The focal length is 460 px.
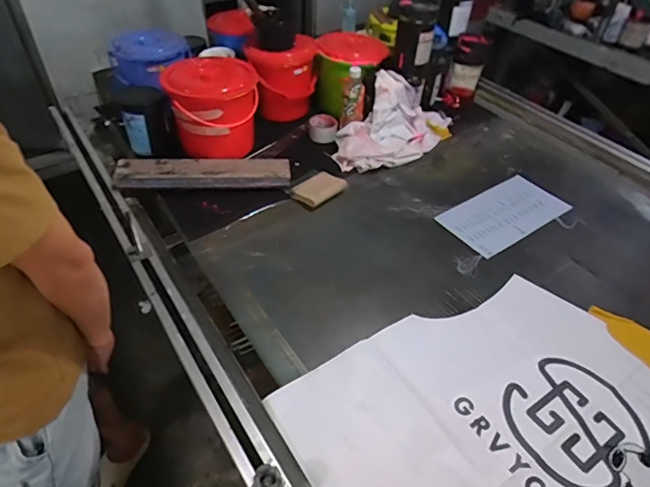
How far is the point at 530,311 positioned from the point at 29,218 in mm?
797

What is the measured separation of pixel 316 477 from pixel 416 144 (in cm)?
89.4

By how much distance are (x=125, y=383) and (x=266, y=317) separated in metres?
0.886

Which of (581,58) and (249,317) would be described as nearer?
(249,317)

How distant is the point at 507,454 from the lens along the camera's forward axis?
26.19 inches

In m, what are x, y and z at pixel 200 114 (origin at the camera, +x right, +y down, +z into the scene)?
(-0.286, -0.297, 1.050)

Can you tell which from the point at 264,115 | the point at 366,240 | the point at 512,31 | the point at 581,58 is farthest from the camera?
the point at 512,31

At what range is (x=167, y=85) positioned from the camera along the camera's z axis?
1083mm

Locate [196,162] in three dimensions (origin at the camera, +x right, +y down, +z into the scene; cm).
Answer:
(-30.9, -19.5, 109.6)

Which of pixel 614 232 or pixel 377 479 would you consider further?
pixel 614 232

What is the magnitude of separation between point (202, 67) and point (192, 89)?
2.66 inches

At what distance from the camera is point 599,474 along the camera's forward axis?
64.5cm

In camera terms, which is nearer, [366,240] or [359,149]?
[366,240]

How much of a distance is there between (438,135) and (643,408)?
0.817 metres

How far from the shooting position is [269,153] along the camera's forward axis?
1.216 metres

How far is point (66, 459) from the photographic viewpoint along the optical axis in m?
0.758

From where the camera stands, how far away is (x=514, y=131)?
132.0 centimetres

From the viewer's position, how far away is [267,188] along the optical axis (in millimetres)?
1095

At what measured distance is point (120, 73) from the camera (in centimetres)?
121.8

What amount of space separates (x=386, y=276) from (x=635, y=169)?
0.703 m

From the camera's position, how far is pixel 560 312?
0.846m

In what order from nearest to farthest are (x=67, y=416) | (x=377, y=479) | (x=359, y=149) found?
(x=377, y=479) → (x=67, y=416) → (x=359, y=149)

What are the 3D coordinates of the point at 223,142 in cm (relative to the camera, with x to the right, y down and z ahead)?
(-25.1, -25.0, 112.8)
